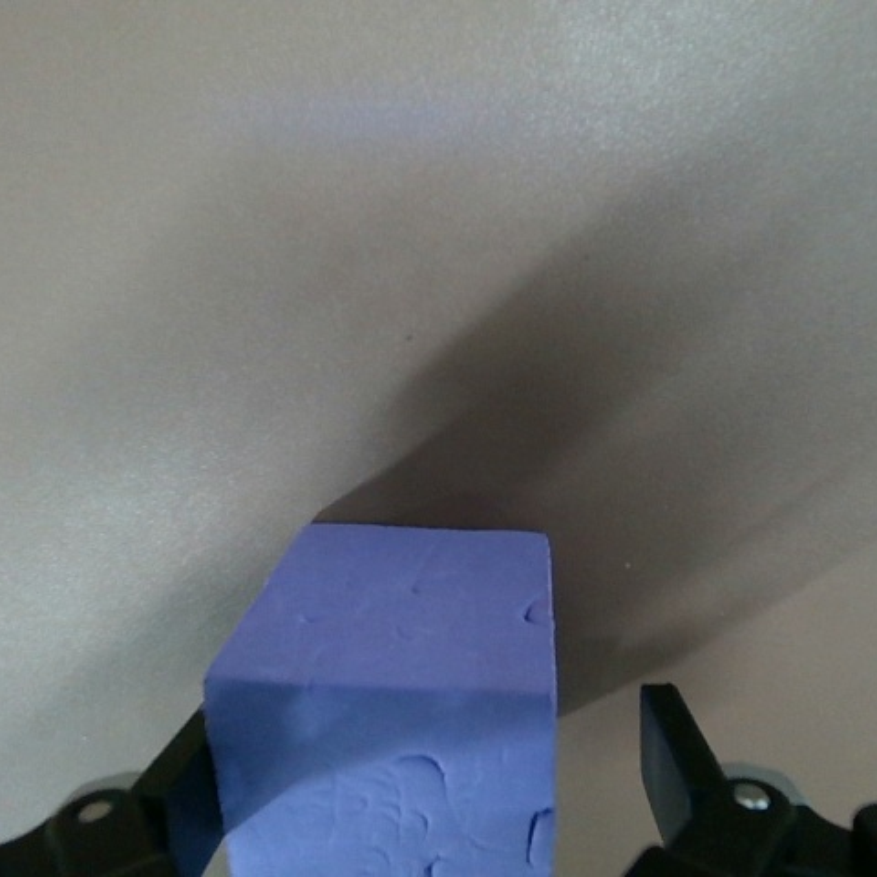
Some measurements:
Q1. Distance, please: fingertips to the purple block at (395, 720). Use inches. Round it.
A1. 2 inches

